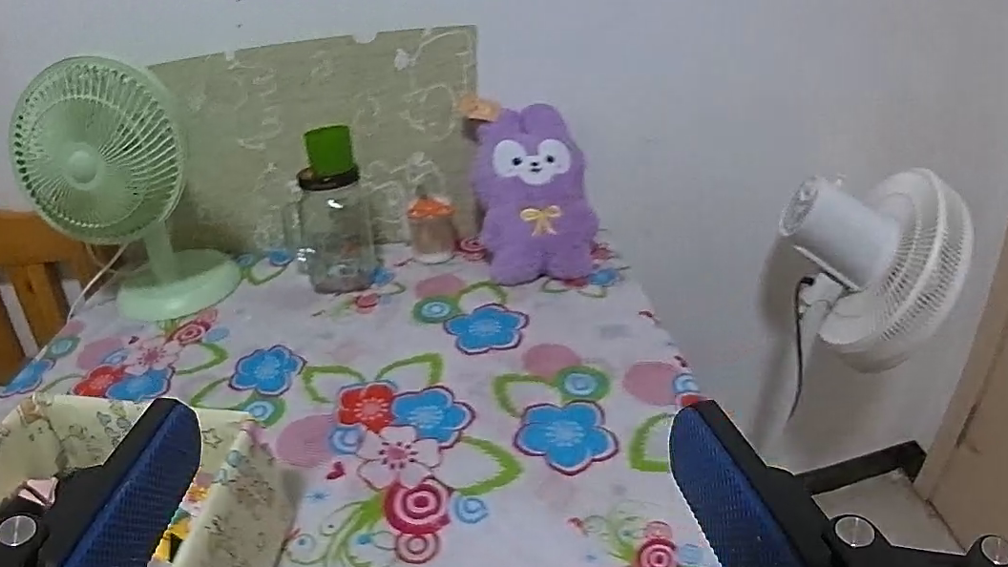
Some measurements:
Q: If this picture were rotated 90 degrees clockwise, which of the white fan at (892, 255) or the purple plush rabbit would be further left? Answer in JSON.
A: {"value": "the white fan"}
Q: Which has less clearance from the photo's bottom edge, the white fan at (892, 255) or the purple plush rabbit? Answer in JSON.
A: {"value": "the white fan"}
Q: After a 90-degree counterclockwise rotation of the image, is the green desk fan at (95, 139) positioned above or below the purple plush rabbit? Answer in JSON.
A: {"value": "below"}
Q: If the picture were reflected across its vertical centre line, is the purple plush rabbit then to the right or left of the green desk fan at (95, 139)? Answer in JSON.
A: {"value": "left"}
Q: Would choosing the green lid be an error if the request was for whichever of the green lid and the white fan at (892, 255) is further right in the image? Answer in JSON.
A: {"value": "yes"}
